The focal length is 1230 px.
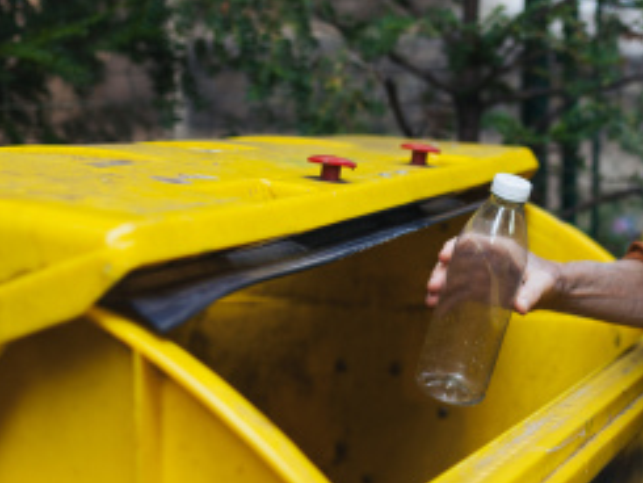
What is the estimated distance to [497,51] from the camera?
135 inches

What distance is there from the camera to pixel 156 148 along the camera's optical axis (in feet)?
6.77

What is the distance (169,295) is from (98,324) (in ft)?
0.33

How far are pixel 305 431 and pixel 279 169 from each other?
0.95 meters

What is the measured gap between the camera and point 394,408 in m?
2.72

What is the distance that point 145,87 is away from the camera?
3.96m

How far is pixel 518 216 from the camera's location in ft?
6.89

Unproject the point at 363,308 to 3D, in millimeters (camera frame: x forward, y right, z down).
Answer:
(2721, 94, 147)

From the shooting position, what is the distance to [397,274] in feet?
8.74

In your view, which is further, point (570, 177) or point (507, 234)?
point (570, 177)

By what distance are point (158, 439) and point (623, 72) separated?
2470mm

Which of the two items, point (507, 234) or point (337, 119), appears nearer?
point (507, 234)

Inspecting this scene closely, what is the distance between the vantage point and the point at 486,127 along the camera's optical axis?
3386 millimetres

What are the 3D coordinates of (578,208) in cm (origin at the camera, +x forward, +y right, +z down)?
(357, 76, -10)

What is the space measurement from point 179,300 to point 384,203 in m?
0.56

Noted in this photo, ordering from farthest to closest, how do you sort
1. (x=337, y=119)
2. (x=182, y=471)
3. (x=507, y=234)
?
(x=337, y=119) → (x=507, y=234) → (x=182, y=471)

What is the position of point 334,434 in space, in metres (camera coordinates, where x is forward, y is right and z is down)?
(2.73, 0.03, 0.42)

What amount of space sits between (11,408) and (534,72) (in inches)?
92.7

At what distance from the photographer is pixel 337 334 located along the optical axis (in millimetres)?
2727

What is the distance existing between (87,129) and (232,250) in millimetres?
1773

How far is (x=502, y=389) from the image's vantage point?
2.50 meters

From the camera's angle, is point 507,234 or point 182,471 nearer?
point 182,471

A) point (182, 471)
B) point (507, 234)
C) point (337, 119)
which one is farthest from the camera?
point (337, 119)
